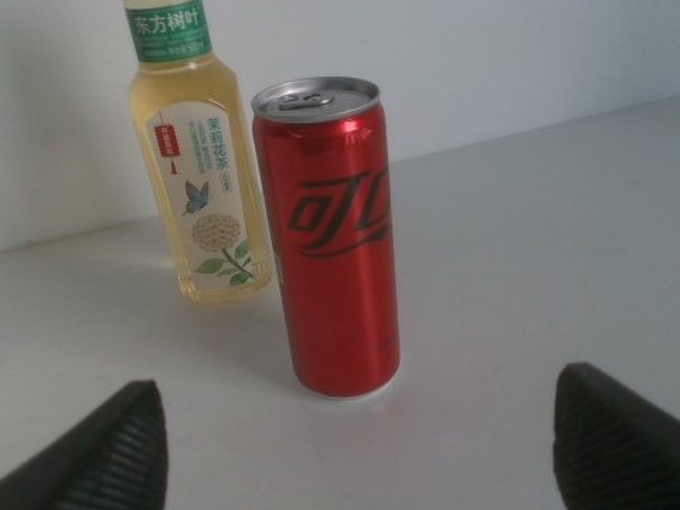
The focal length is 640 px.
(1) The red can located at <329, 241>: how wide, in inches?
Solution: 2.1 in
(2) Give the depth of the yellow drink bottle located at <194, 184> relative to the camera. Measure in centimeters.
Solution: 36.4 cm
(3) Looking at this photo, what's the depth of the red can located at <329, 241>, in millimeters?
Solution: 268 mm
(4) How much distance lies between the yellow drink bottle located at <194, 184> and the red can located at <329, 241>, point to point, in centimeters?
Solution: 12.9 cm
